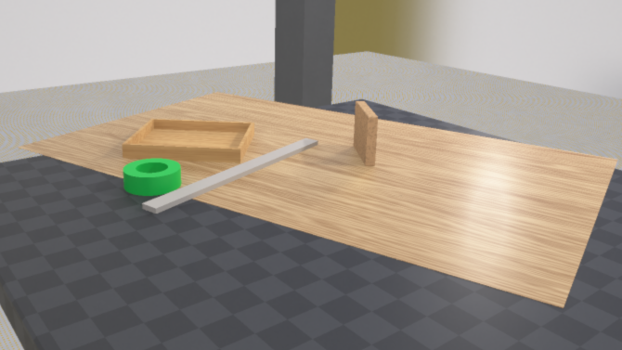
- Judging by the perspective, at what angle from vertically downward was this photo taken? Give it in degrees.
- Approx. 70 deg.
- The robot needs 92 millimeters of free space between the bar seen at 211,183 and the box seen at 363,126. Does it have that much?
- No.
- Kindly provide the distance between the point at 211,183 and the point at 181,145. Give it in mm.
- Approx. 138 millimeters.
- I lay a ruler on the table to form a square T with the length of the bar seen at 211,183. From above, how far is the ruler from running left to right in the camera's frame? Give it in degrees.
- Approx. 34 deg.
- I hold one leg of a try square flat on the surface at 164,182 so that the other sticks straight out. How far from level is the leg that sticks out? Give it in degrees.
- Approx. 0 deg.
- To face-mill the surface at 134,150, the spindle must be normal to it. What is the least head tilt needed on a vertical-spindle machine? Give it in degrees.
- Approx. 90 deg.
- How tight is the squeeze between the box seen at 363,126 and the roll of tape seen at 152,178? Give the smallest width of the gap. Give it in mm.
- Approx. 205 millimeters.
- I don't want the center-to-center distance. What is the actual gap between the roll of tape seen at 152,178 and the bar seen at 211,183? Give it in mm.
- Approx. 9 millimeters.
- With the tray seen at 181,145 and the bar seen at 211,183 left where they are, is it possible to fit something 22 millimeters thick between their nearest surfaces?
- No.
